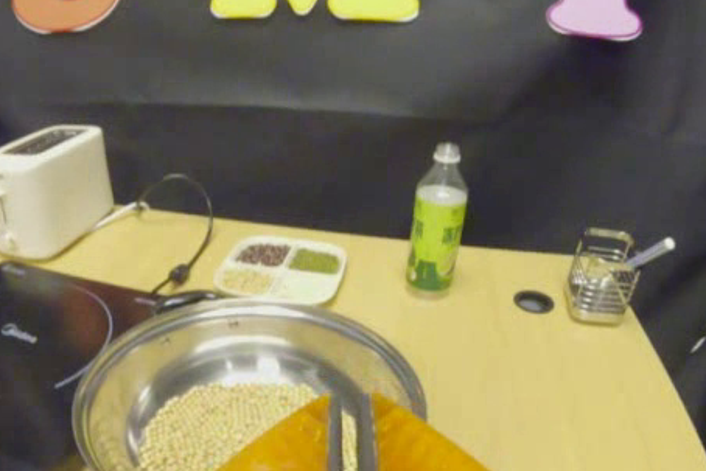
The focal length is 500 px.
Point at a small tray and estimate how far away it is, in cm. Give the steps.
Pixel: (257, 274)
Opposite edges: (225, 261), (342, 276)
Size in the image = sqrt((342 - 225)^2 + (276 - 261)^2) = 118 px
True size: about 16.0 cm
Depth = focal length * true size / size in the image = 500 * 16.0 / 118 = 67.8 cm
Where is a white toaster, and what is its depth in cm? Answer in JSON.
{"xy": [44, 176], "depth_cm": 60.4}
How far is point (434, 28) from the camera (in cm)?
77.0
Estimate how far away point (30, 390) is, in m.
0.34
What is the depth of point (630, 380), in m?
0.45
